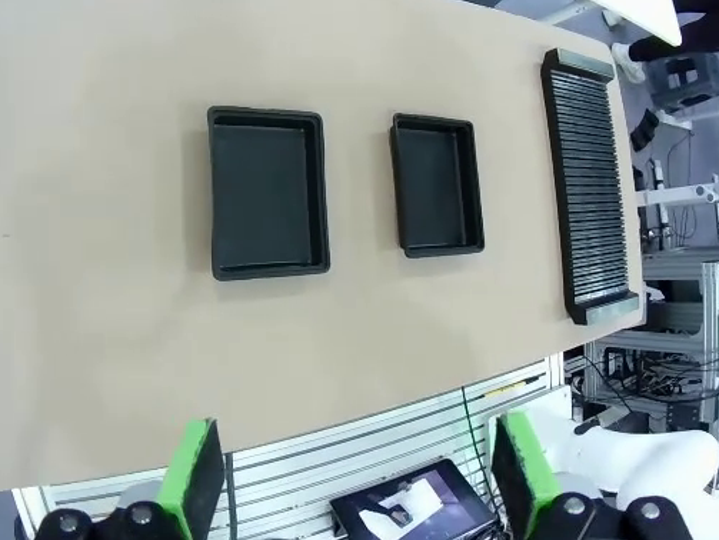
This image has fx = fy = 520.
Prompt: Distance of the spot at (695, 476) from the lens? Reply in plain English.
Response: 649 mm from the camera.

Prompt: Can you tell how far the spot at (202, 193) is from the camera? Reply in plain English.
Response: That's 554 mm.

Prompt: Would you say the spot at (39, 187) or the spot at (588, 310) is farther from the camera? Reply in plain English.
Response: The spot at (588, 310) sits farther back.

Prompt: How much distance separates the camera from the spot at (635, 382)? Reply in plain English.
Response: Its depth is about 1985 mm.

Prompt: So how far away from us is the spot at (485, 232) in this picture? Reply in plain English.
Response: I'd say 756 mm.

